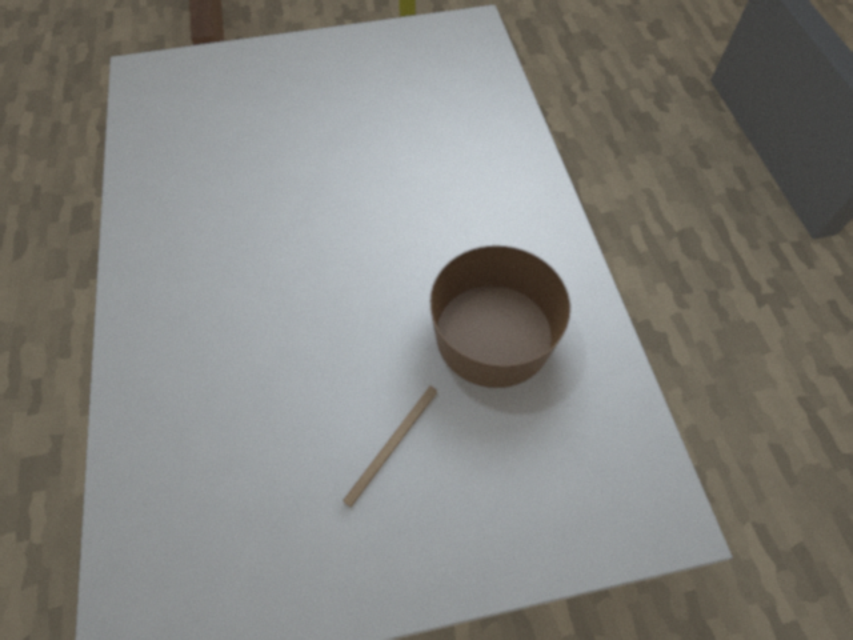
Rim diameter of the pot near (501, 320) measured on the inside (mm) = 237
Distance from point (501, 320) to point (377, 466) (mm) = 360
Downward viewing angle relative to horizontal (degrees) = 60
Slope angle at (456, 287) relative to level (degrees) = 83
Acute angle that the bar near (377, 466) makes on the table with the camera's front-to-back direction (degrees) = 35
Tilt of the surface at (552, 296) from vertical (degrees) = 6
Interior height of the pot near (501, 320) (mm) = 116
